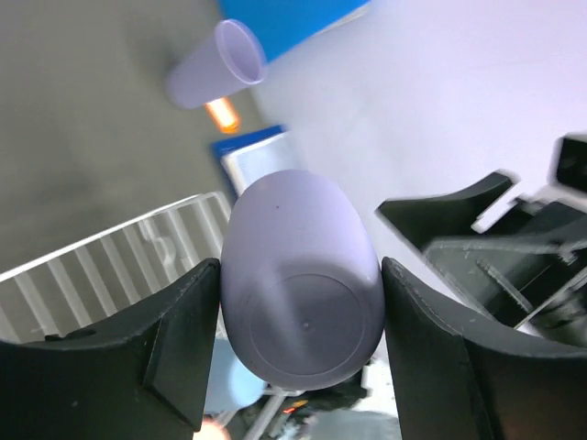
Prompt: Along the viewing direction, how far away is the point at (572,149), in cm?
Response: 27.0

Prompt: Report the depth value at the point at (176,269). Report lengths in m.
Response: 0.473

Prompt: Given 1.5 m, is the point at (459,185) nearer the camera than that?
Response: Yes.

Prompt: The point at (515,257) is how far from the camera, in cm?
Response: 22.1

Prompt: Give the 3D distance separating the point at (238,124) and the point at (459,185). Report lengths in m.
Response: 0.420

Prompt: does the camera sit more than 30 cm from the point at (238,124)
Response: Yes.

